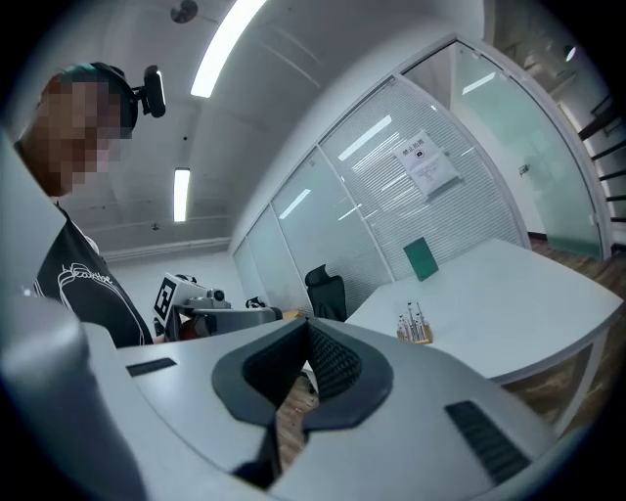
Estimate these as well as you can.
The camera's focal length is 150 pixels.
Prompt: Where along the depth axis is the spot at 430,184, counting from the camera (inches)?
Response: Roughly 35.7 inches from the viewpoint.

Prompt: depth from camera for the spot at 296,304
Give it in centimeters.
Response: 214.0 centimeters, roughly.

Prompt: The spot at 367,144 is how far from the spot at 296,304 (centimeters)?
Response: Somewhere around 221.8 centimeters.

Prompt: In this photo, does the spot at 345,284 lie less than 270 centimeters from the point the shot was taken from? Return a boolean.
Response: true

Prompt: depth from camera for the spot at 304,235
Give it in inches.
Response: Approximately 73.9 inches.

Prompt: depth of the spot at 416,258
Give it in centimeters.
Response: 87.2 centimeters.

